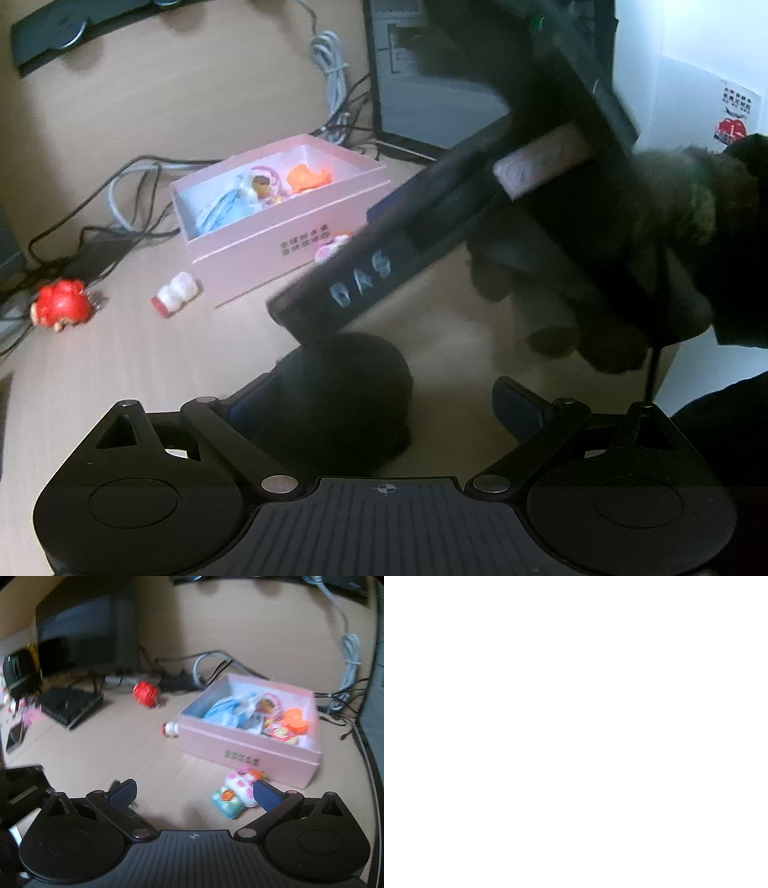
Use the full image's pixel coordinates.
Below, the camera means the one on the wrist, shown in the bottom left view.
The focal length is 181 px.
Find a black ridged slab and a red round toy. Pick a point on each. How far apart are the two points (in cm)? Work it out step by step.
Black ridged slab: at (72, 706), depth ≈ 37.4 cm
Red round toy: at (146, 694), depth ≈ 37.7 cm
Gap in the image plane ≈ 20.5 cm
Depth gap = 37.7 − 37.4 = 0.3 cm
Distance = √(gap in the image plane² + depth gap²) = √(20.5² + 0.3²) = 20.5 cm
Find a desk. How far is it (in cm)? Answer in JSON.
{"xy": [115, 748], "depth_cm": 29.1}
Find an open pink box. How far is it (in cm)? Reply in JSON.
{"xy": [252, 748], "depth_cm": 20.5}
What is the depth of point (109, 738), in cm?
31.7
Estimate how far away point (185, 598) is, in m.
0.355
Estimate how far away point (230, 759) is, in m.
0.234
